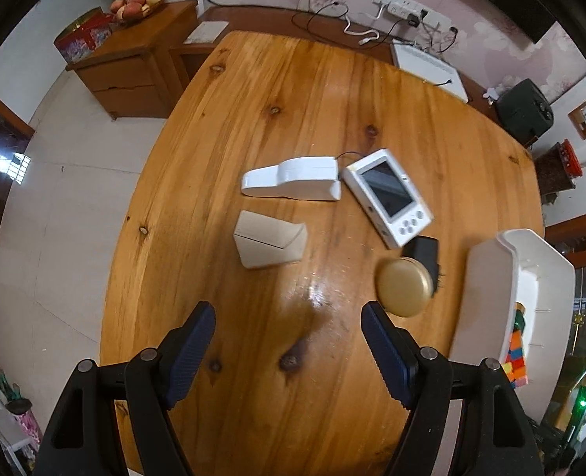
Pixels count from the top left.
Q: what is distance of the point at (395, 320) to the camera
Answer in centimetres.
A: Around 21.4 cm.
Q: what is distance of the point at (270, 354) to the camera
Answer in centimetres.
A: Around 19.8 cm.
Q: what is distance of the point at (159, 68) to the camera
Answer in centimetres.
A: Around 61.8 cm.
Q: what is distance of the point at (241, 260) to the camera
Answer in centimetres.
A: Around 21.2 cm.
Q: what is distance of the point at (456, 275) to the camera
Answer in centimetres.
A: Around 23.2 cm.
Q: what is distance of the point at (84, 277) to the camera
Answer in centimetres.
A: Around 77.3 cm.
